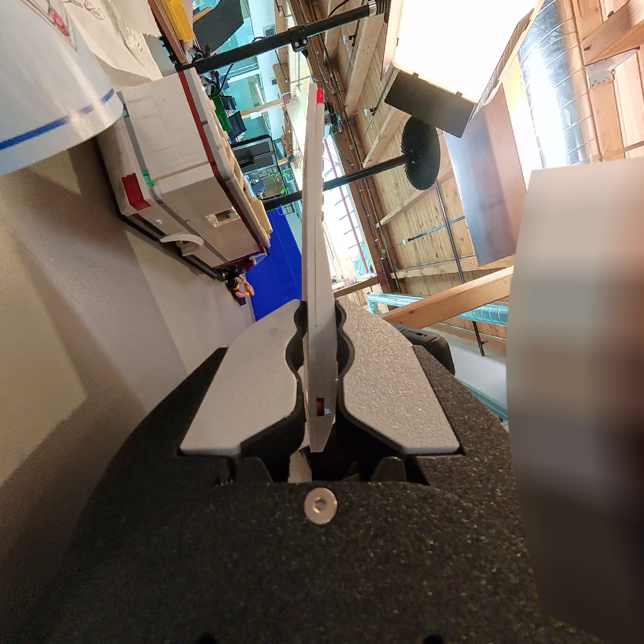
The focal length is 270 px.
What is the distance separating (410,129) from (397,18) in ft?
3.774

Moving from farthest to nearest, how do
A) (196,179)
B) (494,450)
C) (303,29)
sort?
(303,29), (196,179), (494,450)

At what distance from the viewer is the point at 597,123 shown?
189.6cm

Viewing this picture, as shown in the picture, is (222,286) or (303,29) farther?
(303,29)

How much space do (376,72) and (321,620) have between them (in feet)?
20.723

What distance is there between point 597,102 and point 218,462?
10.068 ft

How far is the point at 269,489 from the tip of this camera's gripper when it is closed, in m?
0.102

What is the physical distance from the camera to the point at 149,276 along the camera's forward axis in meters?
0.158

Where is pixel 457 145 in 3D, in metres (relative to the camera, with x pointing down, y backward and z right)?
(-1.342, -2.054, 1.026)

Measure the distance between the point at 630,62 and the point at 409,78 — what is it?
2324 mm

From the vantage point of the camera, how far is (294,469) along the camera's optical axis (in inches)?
12.85

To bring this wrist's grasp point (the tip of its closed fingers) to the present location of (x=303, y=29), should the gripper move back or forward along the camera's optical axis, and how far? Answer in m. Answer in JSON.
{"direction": "forward", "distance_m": 0.449}

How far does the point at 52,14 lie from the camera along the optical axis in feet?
0.232

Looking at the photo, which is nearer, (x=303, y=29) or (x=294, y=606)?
(x=294, y=606)

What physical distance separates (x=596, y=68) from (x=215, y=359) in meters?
2.947

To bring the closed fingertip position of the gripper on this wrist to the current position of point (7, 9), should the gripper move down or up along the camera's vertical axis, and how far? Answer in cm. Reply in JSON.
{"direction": "up", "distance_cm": 5.9}

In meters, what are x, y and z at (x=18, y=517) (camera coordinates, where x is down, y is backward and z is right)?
(0.046, -0.064, -0.071)

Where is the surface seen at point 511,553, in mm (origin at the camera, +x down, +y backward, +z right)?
(38, -44, 31)

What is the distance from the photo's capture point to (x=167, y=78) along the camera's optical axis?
0.148 meters

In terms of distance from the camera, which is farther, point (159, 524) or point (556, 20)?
point (556, 20)

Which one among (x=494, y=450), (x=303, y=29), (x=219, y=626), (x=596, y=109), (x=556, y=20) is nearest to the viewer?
(x=219, y=626)

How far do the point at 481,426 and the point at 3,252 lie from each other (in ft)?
0.475

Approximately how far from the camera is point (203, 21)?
6.535ft

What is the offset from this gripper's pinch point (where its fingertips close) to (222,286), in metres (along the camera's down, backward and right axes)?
(-0.030, -0.159, -0.111)

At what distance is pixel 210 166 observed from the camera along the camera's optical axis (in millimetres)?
145

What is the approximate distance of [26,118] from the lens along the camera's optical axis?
0.065 meters

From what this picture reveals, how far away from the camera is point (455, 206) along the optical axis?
382.1 cm
